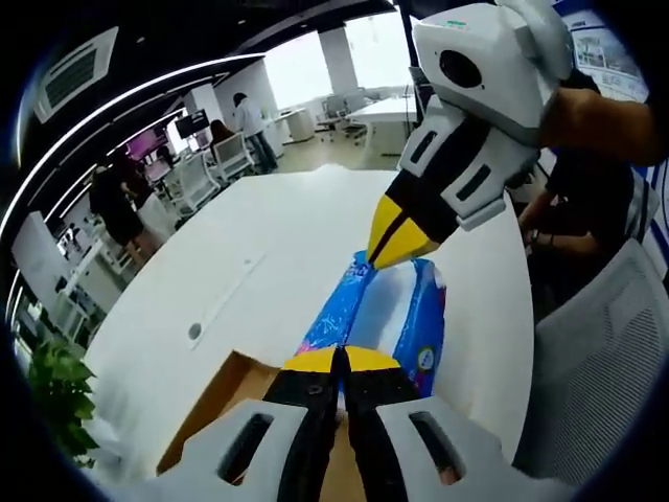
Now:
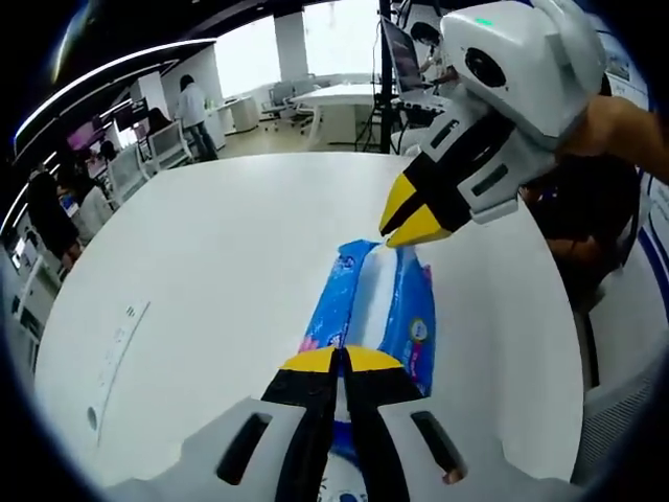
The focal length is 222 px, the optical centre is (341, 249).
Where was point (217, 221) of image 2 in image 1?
[310, 212]
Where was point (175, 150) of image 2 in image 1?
[238, 158]
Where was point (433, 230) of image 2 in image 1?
moved
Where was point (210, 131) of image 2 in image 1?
[269, 140]
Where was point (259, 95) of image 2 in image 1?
[313, 107]
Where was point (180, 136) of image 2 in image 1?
[242, 145]
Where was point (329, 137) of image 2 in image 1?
[382, 149]
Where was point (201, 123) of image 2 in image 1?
[260, 133]
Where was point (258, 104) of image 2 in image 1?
[313, 116]
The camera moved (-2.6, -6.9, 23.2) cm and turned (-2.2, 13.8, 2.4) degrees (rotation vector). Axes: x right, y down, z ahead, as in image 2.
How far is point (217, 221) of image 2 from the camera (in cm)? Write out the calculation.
In image 1: (310, 212)
Lens distortion: too large to triangulate
Depth ≈ 32.7 cm
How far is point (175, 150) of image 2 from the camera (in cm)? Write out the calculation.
In image 1: (238, 158)
Lens distortion: too large to triangulate
Depth ≈ 187.5 cm
